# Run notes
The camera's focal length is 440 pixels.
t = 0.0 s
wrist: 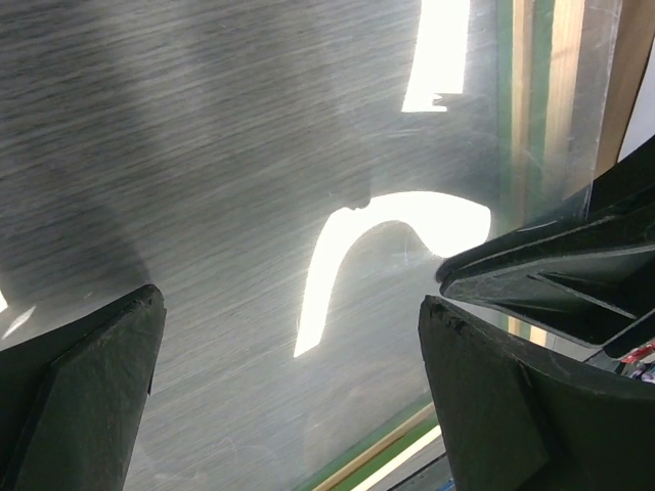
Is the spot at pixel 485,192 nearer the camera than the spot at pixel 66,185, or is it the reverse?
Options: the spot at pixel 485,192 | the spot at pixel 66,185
the spot at pixel 66,185

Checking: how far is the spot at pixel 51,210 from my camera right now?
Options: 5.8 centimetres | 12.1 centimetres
12.1 centimetres

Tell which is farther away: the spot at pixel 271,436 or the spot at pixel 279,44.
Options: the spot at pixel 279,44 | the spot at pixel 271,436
the spot at pixel 271,436

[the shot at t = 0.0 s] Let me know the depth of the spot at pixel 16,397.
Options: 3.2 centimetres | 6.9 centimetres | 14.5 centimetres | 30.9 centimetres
6.9 centimetres

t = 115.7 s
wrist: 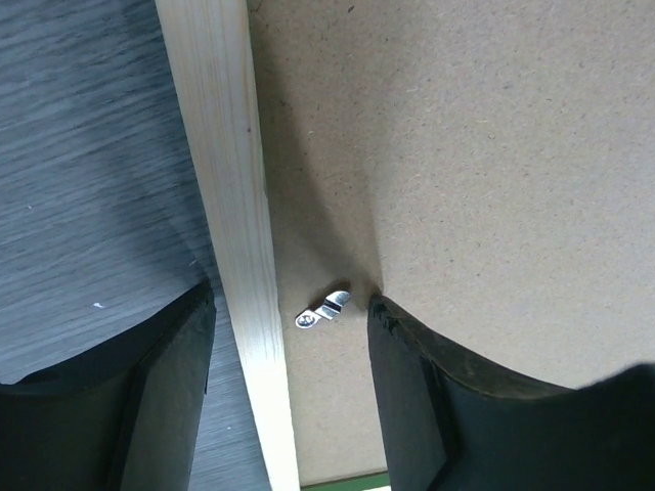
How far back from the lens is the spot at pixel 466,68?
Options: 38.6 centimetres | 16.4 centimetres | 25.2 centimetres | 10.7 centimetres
10.7 centimetres

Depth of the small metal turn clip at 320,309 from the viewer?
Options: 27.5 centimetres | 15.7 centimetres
15.7 centimetres

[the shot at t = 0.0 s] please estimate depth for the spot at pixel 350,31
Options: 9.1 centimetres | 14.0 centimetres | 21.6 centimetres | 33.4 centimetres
14.0 centimetres

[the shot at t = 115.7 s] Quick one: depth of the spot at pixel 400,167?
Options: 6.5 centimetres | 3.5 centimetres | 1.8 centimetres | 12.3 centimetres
12.3 centimetres

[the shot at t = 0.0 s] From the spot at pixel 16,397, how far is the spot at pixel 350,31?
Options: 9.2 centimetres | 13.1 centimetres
13.1 centimetres

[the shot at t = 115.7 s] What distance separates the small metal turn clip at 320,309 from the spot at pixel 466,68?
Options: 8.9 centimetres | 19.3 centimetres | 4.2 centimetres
8.9 centimetres

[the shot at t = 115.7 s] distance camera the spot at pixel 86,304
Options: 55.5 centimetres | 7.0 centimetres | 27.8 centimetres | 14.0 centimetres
14.0 centimetres

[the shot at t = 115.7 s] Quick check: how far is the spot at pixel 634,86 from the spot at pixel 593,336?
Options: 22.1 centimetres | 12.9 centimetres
12.9 centimetres

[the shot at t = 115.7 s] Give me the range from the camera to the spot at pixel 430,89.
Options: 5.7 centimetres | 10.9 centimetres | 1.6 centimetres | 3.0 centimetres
10.9 centimetres

